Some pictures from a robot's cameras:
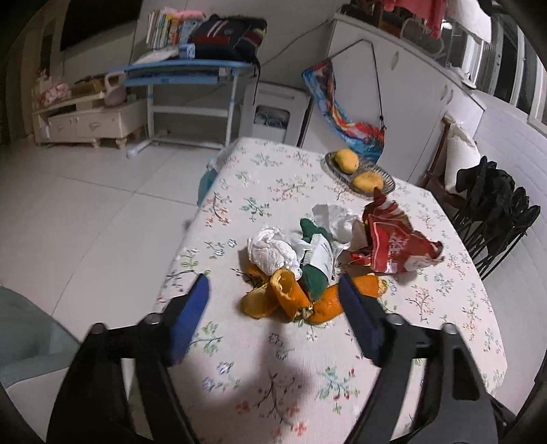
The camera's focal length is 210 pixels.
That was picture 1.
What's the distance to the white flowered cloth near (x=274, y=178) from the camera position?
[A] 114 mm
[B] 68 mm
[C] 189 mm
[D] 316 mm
D
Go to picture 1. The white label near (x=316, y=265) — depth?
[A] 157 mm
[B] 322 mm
A
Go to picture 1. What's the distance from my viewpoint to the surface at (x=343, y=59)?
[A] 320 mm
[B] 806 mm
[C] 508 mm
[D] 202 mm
B
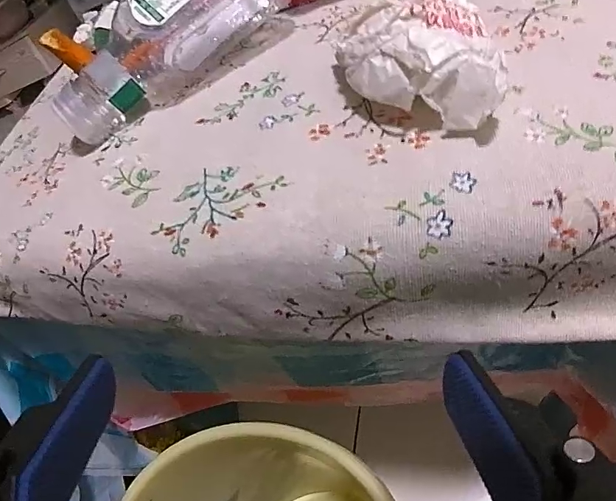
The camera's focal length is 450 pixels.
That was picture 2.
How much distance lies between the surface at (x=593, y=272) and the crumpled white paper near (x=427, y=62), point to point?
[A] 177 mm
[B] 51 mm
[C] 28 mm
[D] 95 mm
D
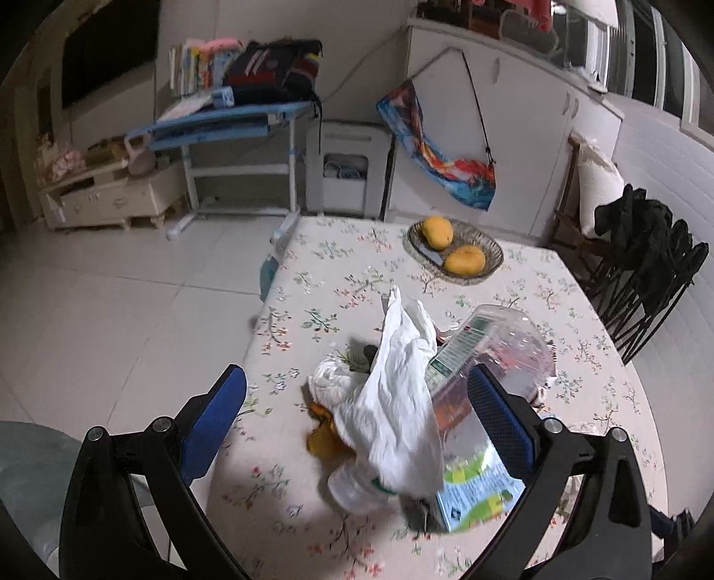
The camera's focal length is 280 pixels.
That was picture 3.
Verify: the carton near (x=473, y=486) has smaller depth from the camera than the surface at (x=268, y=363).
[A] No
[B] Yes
B
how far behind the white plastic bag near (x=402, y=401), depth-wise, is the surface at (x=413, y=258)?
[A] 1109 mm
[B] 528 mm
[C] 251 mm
C
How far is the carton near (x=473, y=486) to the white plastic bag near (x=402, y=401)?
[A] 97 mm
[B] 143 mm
A
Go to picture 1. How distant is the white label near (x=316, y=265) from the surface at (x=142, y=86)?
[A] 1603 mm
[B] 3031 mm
A
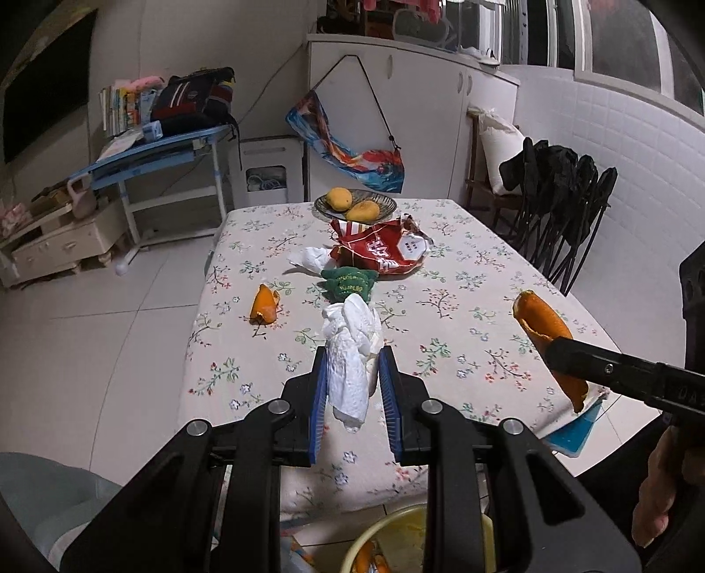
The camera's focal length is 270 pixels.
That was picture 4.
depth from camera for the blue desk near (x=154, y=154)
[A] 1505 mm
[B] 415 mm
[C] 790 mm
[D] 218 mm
C
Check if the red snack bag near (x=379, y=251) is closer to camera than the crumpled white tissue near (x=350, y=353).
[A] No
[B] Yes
A
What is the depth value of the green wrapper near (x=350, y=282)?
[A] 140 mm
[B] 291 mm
B
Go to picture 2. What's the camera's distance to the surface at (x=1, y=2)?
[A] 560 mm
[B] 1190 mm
B
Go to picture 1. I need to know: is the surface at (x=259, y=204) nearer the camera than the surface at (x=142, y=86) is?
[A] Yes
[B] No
A
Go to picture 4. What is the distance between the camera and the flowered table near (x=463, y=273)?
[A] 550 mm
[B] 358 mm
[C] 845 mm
B
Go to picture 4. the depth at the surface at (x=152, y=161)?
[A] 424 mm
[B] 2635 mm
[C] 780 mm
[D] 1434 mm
C
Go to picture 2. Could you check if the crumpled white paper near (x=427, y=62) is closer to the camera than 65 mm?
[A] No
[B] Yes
A
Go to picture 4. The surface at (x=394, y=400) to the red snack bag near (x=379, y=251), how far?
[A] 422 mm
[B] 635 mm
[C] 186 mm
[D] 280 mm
D
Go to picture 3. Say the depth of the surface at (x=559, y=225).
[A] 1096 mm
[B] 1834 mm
A
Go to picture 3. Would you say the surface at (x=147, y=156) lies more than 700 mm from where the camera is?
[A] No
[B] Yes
B
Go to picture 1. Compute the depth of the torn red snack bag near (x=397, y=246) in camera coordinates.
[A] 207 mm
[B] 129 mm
A
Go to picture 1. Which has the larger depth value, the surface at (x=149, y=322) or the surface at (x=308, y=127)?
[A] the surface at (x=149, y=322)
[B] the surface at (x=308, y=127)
B
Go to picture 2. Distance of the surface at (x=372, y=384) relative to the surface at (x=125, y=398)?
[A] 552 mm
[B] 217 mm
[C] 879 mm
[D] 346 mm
B
